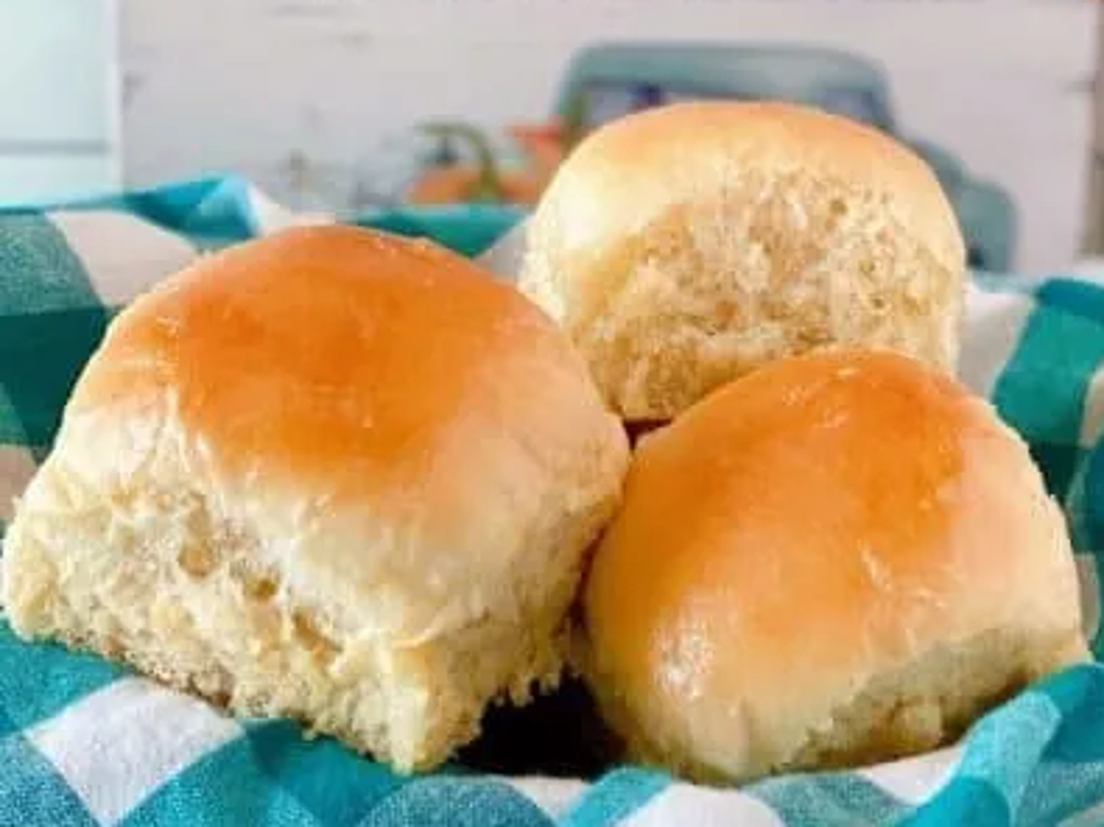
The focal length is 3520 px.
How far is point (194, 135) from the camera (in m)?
0.753
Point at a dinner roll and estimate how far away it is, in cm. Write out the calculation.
Location: (825, 571)
Endpoints: (585, 660), (1049, 498)
Apparent span = √((1049 - 585)² + (660 - 498)²) = 491 px
Real span ≈ 6.9 cm
Depth = focal length · real span / apparent span = 3520 · 6.9 / 491 = 49.5 cm
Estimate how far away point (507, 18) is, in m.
0.759
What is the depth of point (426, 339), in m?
0.497
